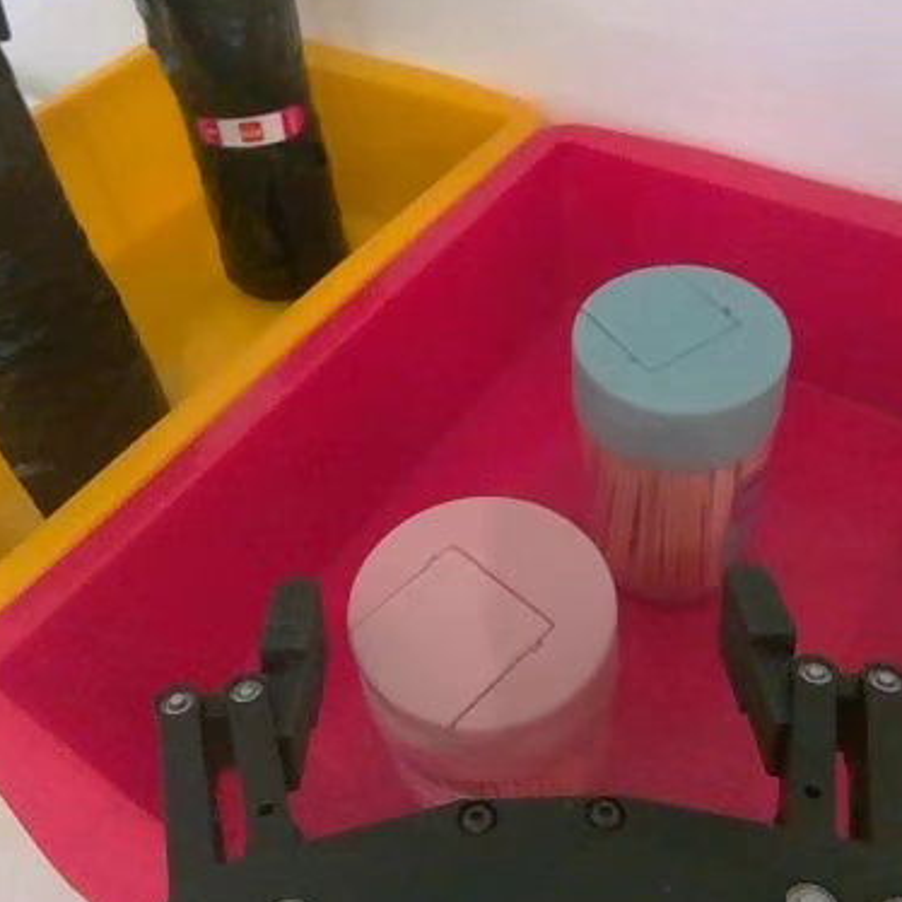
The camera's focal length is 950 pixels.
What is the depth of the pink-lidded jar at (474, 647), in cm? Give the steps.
Real size ≈ 4.6 cm
Endpoints: (354, 656), (619, 637)
Size in the image = √((619 − 354)² + (656 − 637)²) = 266 px
Depth = focal length × real size ÷ size in the image = 950 × 4.6 ÷ 266 = 16.4 cm
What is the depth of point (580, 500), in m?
0.281
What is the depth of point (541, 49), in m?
0.309
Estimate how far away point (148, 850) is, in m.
0.159
